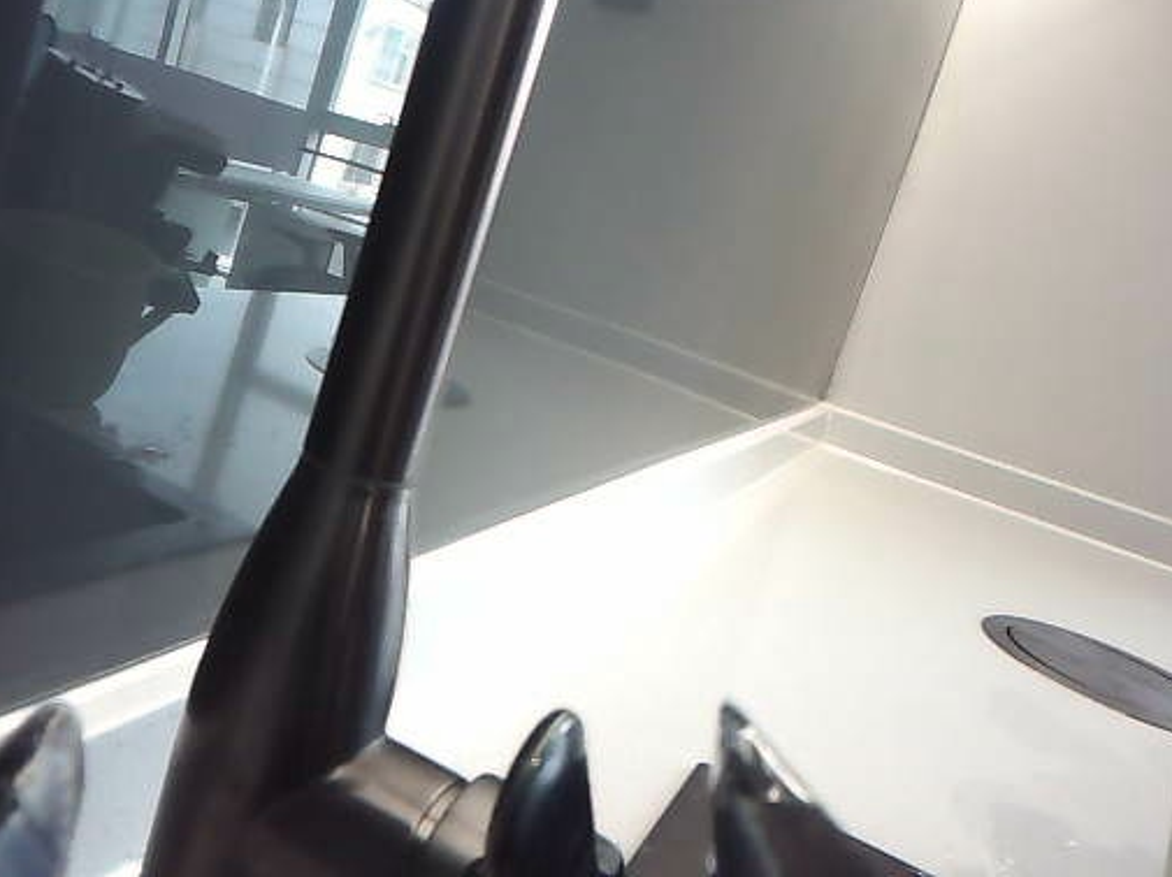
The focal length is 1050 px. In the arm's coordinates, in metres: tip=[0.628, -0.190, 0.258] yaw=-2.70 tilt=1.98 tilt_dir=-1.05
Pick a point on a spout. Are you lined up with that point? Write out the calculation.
Spout: pixel (430, 228)
Where the gripper would land if lowered straight down: below the image
Gap right in the image ≈ -0.013 m
Gap up in the image ≈ 0.115 m
Image right, in the arm's axes = (cos(yaw), sin(yaw)) = (cos(-2.70), sin(-2.70)) = (-0.904, -0.427)
Image up, in the arm's axes = (-sin(yaw), cos(yaw)) = (0.427, -0.904)
Move = gap right * image right + gap up * image up = -0.013 * (-0.904, -0.427) + 0.115 * (0.427, -0.904) = (0.061, -0.098) m
Goal = tip + move = (0.628, -0.190) + (0.061, -0.098) = (0.689, -0.288) m
Distance to move = sqrt(0.061^2 + (-0.098)^2) = 0.115 m
Lined up (within 0.02 m)? 0.115 >= 0.02, so no
